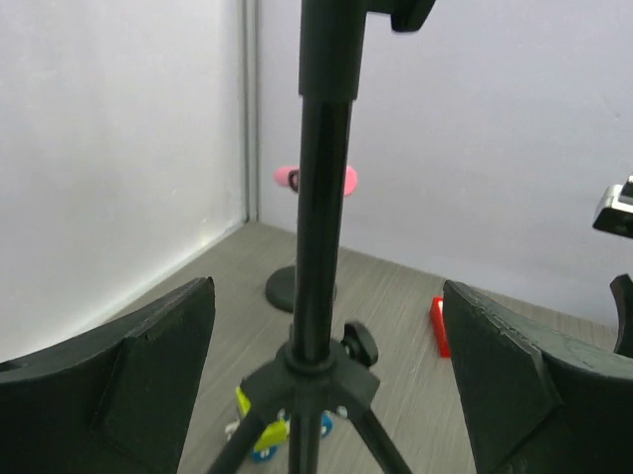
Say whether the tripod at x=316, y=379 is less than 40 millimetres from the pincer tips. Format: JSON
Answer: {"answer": false}
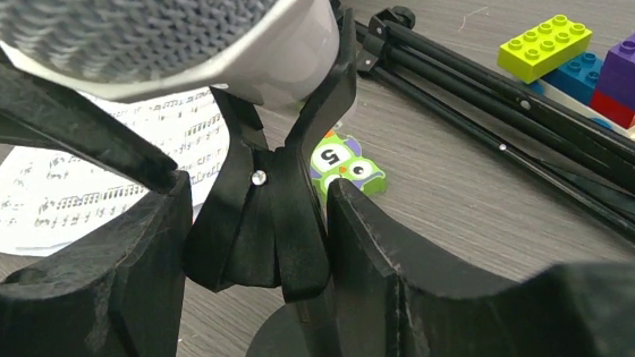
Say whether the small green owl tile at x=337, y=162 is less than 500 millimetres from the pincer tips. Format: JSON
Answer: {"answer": true}
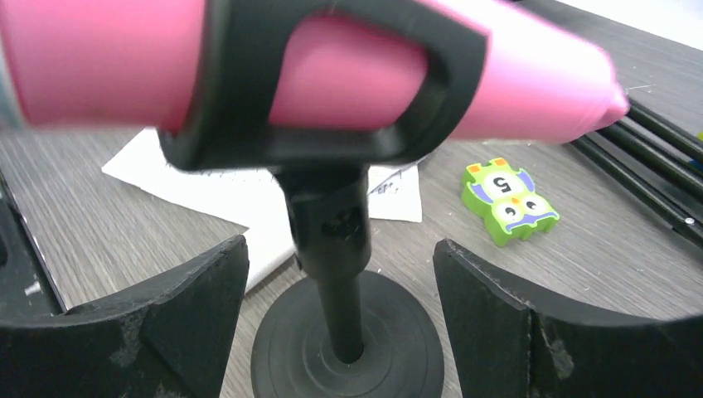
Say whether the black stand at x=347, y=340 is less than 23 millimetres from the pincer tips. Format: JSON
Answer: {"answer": false}
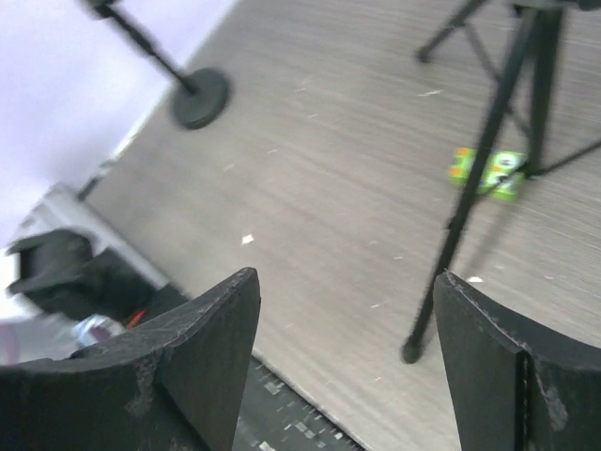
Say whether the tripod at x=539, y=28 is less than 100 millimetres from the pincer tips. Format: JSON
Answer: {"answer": false}
